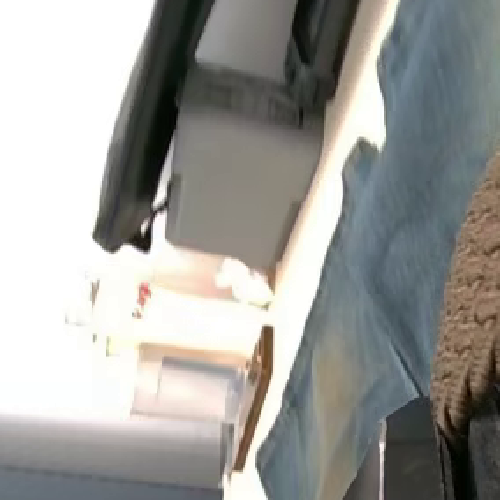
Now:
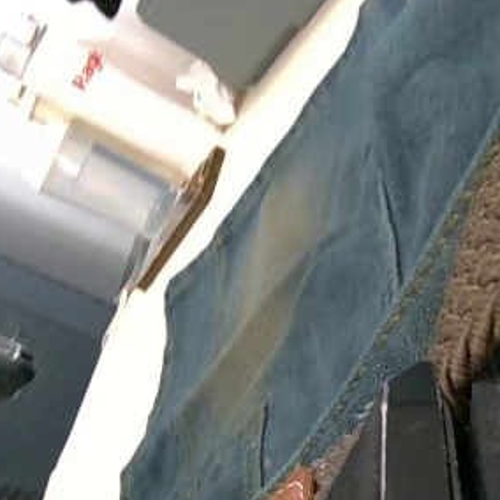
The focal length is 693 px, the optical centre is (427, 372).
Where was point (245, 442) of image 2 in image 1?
out of view
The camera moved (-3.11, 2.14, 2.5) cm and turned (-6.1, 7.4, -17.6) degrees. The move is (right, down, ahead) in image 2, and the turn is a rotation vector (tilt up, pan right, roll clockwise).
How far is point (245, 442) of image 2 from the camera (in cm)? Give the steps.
In image 1: out of view, so can't triangulate
Depth ~ 24.1 cm
